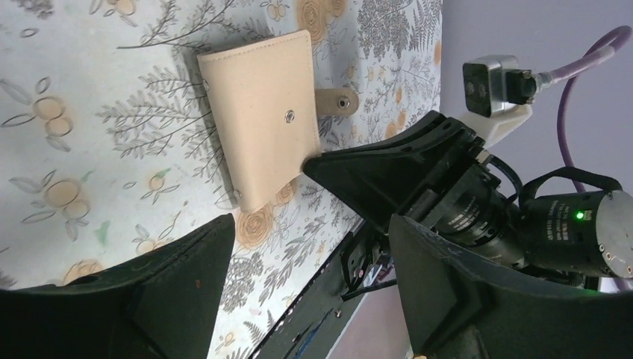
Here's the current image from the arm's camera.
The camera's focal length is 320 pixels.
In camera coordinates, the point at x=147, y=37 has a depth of 16 centimeters.
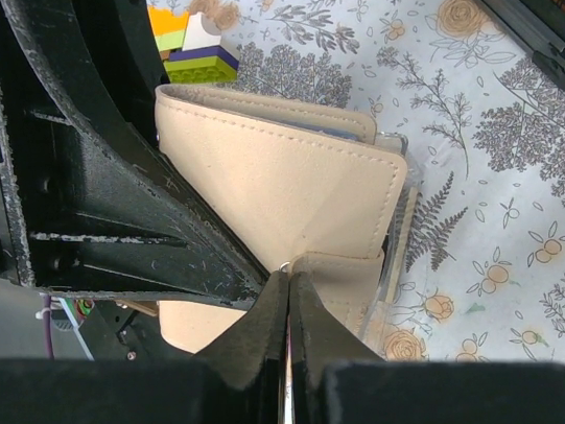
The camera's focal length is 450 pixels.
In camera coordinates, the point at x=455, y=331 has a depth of 30 centimeters.
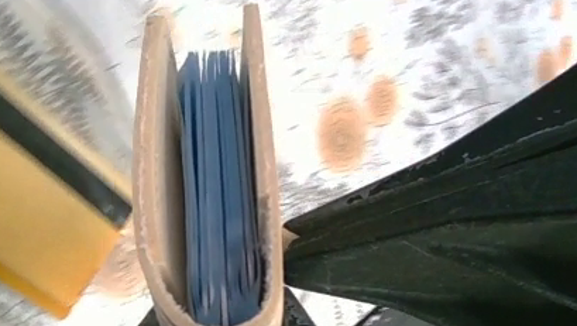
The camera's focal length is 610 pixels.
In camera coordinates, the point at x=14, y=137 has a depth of 21 centimeters.
